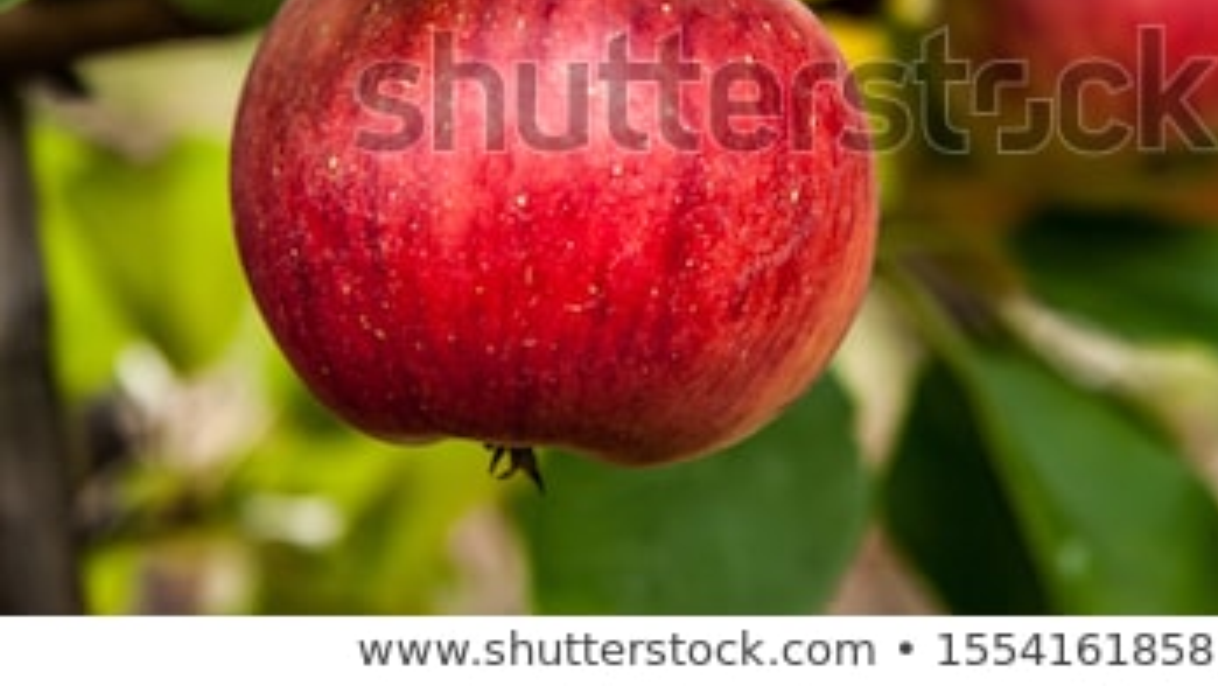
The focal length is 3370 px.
The ripe red apple at (554, 197) lies at roughly 40.8 cm from the camera.
